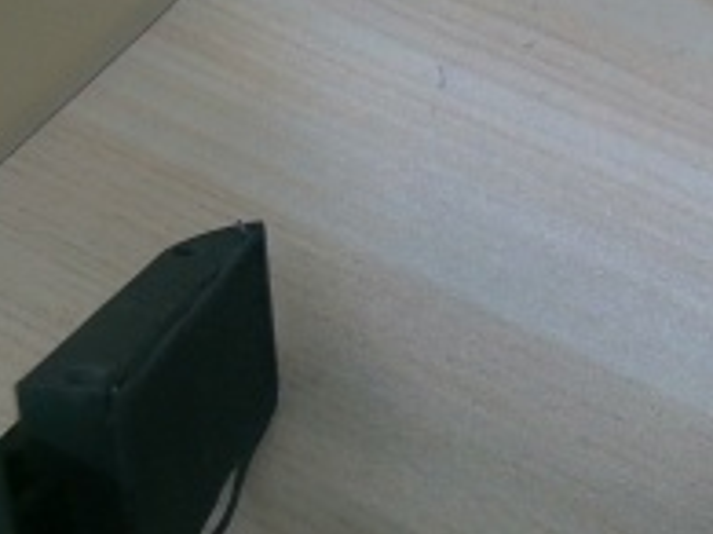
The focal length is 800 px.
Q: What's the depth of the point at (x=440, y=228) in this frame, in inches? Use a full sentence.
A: The point at (x=440, y=228) lies at roughly 6.2in from the camera.
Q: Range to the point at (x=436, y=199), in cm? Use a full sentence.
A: From where the picture was taken, the point at (x=436, y=199) is about 16.0cm away.
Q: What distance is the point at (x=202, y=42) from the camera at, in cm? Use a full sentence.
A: Measured from the camera, the point at (x=202, y=42) is 19.2cm away.
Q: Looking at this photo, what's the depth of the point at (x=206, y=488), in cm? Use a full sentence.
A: Relative to the camera, the point at (x=206, y=488) sits at a depth of 8.7cm.
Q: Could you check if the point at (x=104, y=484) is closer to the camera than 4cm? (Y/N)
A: N
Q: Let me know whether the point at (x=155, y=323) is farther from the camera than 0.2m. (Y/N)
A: N
